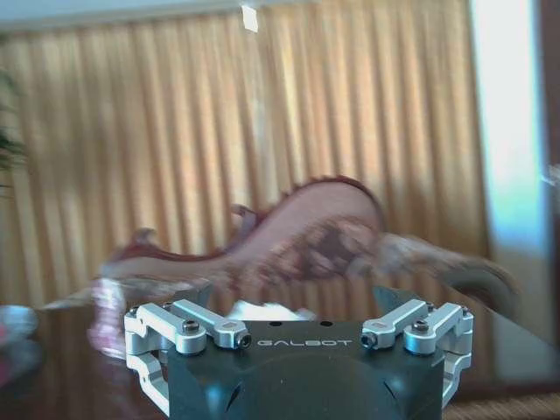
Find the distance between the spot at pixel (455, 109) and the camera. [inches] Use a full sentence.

The spot at pixel (455, 109) lies at roughly 99.1 inches from the camera.

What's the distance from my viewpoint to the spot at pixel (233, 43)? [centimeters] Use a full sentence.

The z-distance from the camera to the spot at pixel (233, 43) is 244.5 centimeters.

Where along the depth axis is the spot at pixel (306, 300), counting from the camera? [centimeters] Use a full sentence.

The spot at pixel (306, 300) has a depth from the camera of 66.4 centimeters.

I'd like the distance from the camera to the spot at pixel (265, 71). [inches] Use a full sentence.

The estimated depth of the spot at pixel (265, 71) from the camera is 97.3 inches.

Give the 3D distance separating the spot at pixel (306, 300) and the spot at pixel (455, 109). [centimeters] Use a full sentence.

The direct distance between the spot at pixel (306, 300) and the spot at pixel (455, 109) works out to 243.0 centimeters.

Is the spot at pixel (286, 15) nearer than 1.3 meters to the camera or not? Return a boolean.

false

